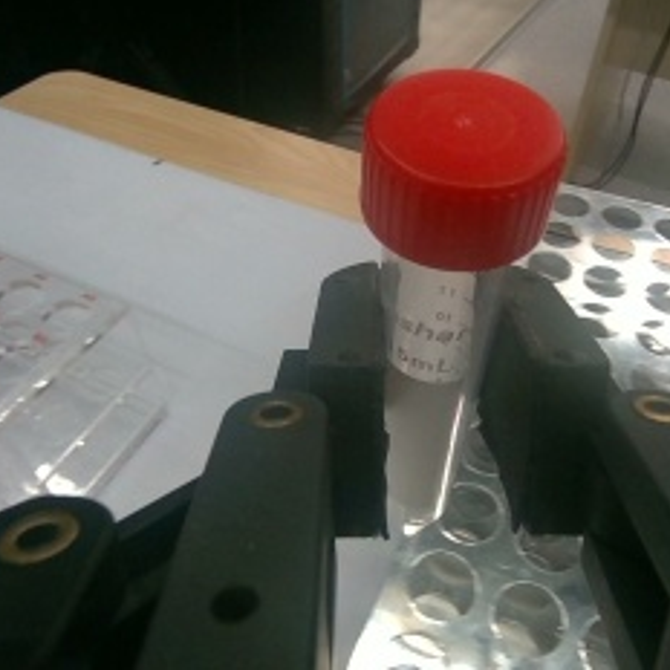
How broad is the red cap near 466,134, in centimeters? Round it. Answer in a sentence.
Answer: It measures about 2 centimeters.
